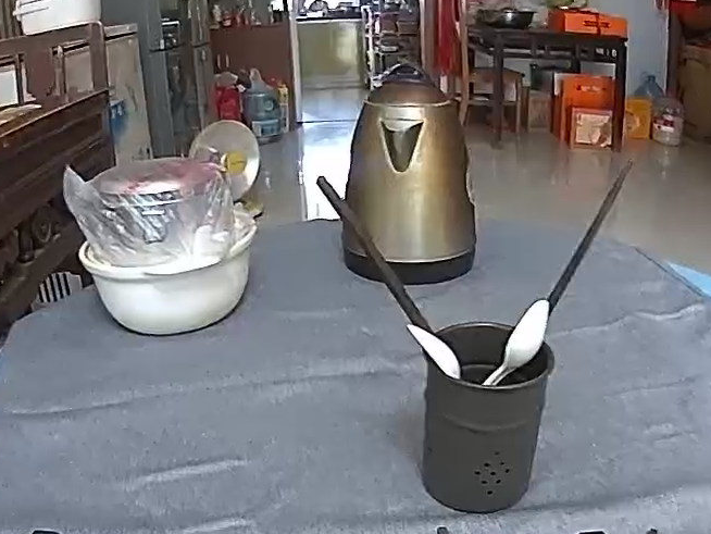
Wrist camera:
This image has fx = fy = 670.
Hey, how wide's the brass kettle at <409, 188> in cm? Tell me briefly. 13.1 cm wide.
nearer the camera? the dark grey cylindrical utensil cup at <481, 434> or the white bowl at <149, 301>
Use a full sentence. The dark grey cylindrical utensil cup is closer to the camera.
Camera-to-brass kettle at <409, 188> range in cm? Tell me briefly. It's 67.8 cm away.
